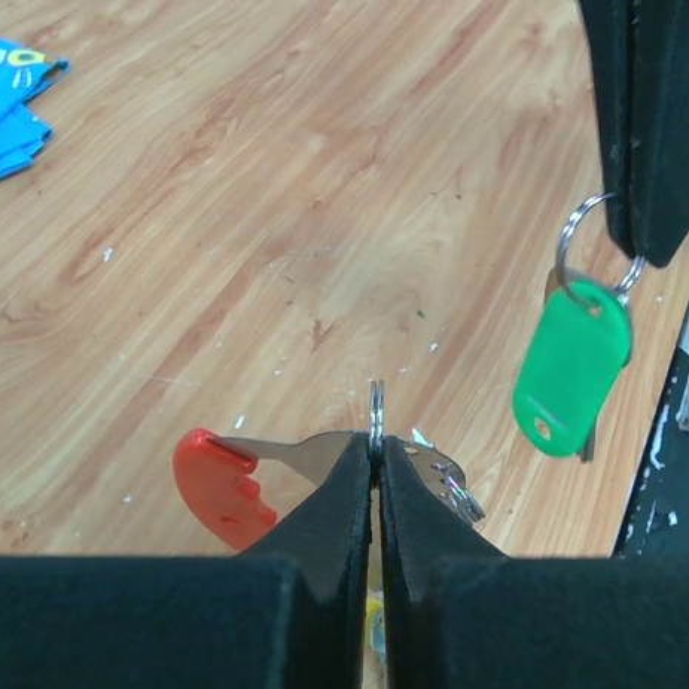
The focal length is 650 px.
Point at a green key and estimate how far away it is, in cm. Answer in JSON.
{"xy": [579, 345], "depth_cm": 13.2}
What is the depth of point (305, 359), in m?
0.386
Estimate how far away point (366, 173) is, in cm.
47.8
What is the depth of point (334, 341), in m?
0.395
